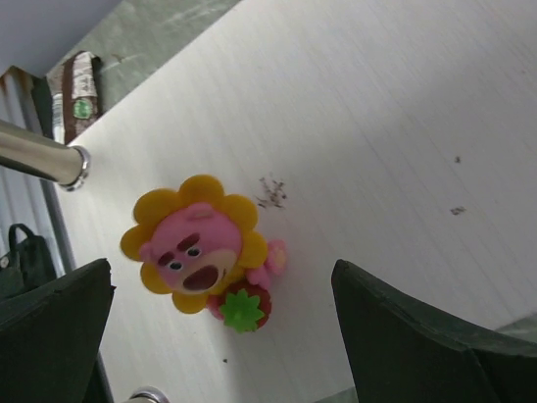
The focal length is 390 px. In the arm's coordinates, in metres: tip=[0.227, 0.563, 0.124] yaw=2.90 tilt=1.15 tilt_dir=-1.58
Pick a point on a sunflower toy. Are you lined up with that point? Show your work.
Sunflower toy: at (202, 253)
Going straight down, the gripper lands at: (220, 269)
Error right in the image ~ -0.002 m
Error up in the image ~ 0.005 m
Image right, in the arm's axes = (cos(yaw), sin(yaw)) = (cos(2.90), sin(2.90)) = (-0.971, 0.239)
Image up, in the arm's axes = (-sin(yaw), cos(yaw)) = (-0.239, -0.971)
Move = error right * image right + error up * image up = -0.002 * (-0.971, 0.239) + 0.005 * (-0.239, -0.971) = (0.001, -0.005) m
Goal = tip + move = (0.227, 0.563) + (0.001, -0.005) = (0.228, 0.558) m
Distance to move = sqrt(0.001**2 + (-0.005)**2) = 0.005 m
Lined up (within 0.02 m)? 0.005 < 0.02, so yes
